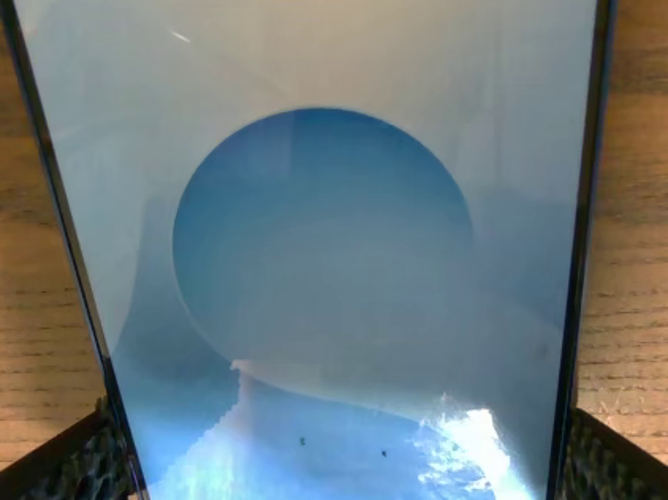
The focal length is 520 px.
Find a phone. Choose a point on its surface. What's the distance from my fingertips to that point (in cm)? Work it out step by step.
Where the fingertips would meet: at (340, 438), depth ≈ 9.5 cm
Phone: at (318, 130), depth ≈ 7.4 cm
Ahead = object depth − fingertip depth = 7.4 − 9.5 = -2.1 cm
Right of the fingertips ≈ -0.3 cm
Down from the fingertips ≈ -5.2 cm
Distance = √(ahead² + right² + down²) = √((-2.1)² + (-0.3)² + (-5.2)²) = 5.6 cm
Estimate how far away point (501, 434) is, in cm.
9.2
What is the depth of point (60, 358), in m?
0.091
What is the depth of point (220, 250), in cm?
8.1
